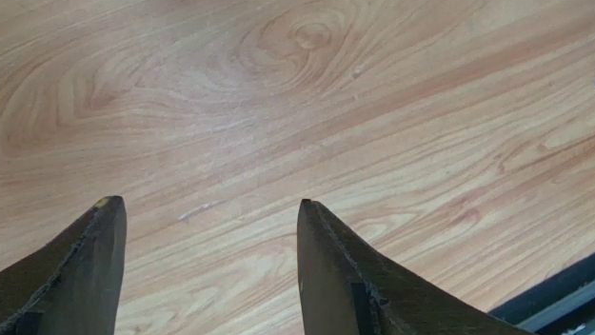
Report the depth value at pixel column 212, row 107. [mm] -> Around 227 mm.
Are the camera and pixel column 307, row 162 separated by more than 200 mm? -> yes
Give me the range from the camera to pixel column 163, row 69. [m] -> Maybe 0.214 m.
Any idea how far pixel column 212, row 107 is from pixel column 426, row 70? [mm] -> roughly 95 mm
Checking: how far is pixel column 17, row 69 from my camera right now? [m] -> I'd say 0.191 m.
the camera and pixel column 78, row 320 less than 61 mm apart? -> no
